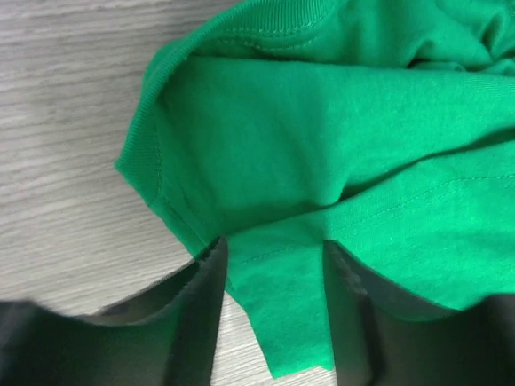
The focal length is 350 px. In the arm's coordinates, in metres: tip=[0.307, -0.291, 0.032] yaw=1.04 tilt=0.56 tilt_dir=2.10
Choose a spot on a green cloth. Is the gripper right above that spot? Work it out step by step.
Green cloth: pixel (387, 121)
Spot straight below the gripper: (277, 245)
Gap right in the picture ~ 0.036 m
Gap up in the picture ~ 0.054 m
Picture right, in the arm's axes = (cos(yaw), sin(yaw)) = (cos(1.04), sin(1.04)) = (0.506, 0.862)
Picture up, in the arm's axes = (-sin(yaw), cos(yaw)) = (-0.862, 0.506)
Move = gap right * picture right + gap up * picture up = 0.036 * (0.506, 0.862) + 0.054 * (-0.862, 0.506) = (-0.028, 0.058) m
Goal = tip + move = (0.307, -0.291) + (-0.028, 0.058) = (0.279, -0.233) m
Distance to move = sqrt((-0.028)**2 + 0.058**2) = 0.064 m
Lined up (within 0.02 m)? 0.064 >= 0.02, so no
